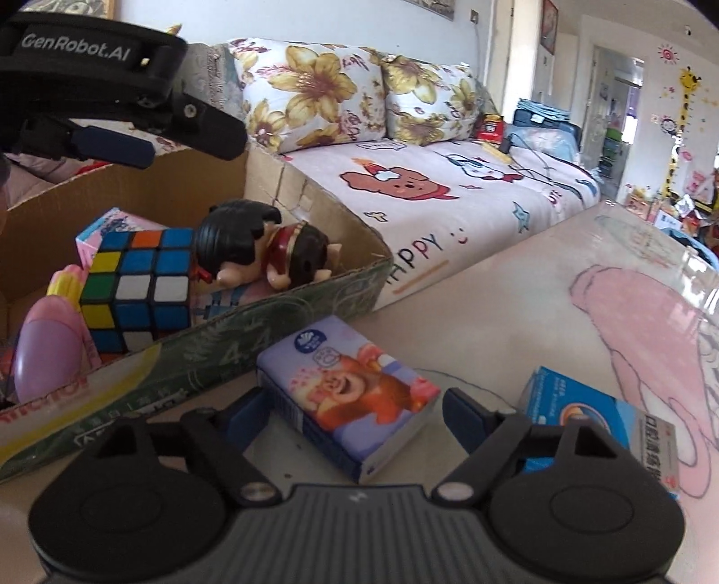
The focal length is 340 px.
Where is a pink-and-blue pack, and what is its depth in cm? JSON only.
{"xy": [353, 400], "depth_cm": 12.7}
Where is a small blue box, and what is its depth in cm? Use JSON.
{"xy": [552, 398], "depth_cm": 13.1}
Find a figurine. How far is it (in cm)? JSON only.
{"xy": [241, 242], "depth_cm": 15.9}
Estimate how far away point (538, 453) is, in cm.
7.8
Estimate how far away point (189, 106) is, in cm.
8.4
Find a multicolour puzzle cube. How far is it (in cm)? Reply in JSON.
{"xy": [135, 293], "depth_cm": 10.6}
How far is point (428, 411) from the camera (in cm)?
13.8
